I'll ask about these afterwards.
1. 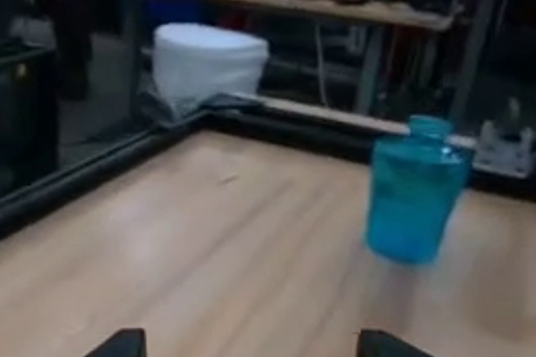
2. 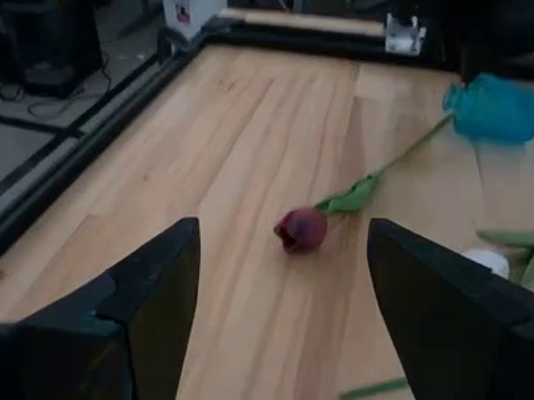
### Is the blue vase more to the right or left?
Right.

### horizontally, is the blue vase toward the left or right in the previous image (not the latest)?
Right.

